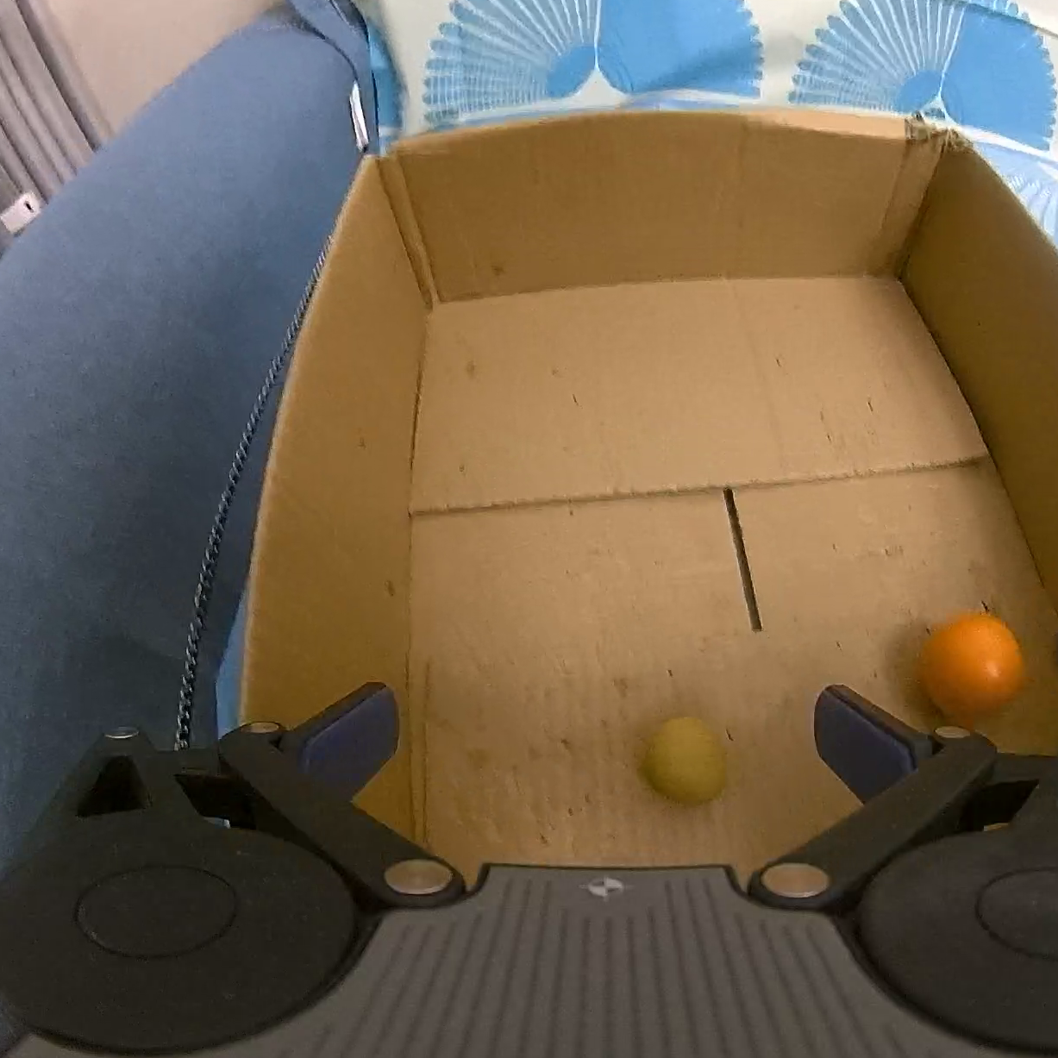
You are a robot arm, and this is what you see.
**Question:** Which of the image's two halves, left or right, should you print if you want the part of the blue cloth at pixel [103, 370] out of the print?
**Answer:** Right.

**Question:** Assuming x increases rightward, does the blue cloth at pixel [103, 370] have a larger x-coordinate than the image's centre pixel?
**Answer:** No.

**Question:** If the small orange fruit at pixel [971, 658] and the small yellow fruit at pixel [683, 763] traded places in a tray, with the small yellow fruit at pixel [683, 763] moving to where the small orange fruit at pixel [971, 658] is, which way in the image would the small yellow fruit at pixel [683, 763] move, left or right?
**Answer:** Right.

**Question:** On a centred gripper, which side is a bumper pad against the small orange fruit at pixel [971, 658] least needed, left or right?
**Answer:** Left.

